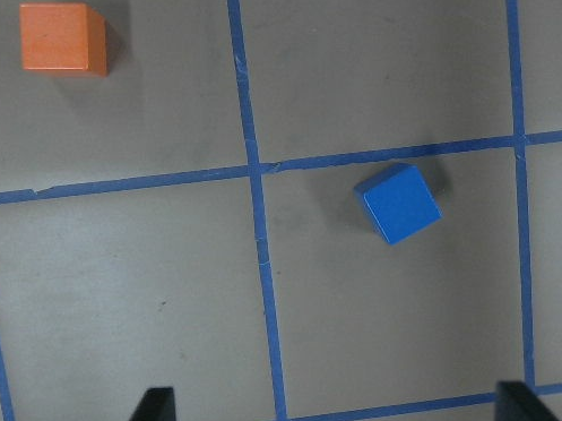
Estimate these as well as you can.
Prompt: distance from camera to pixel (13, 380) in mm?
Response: roughly 475 millimeters

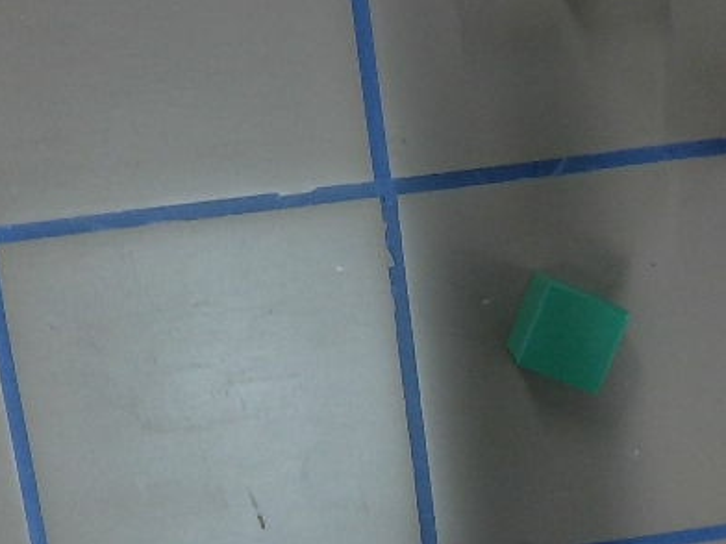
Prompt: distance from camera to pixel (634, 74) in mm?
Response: roughly 486 millimeters

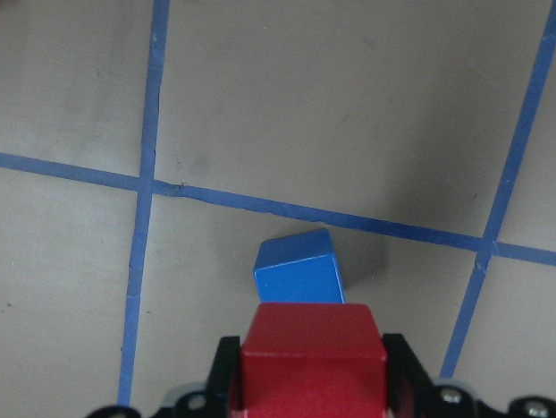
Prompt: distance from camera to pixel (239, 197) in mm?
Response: roughly 282 millimeters

